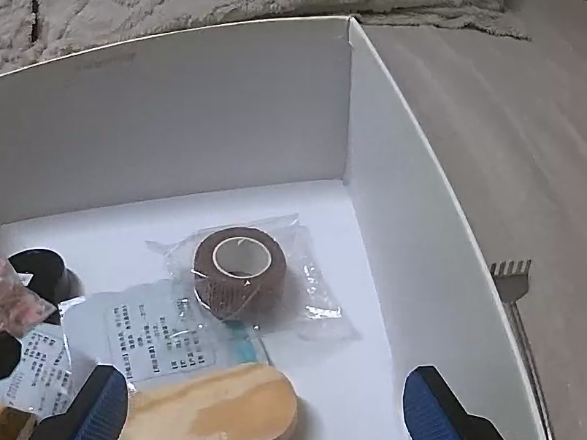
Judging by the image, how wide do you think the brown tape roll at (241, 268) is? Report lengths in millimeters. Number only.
44
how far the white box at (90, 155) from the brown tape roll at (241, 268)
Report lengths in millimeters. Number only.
124
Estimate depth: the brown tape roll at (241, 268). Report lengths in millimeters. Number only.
216
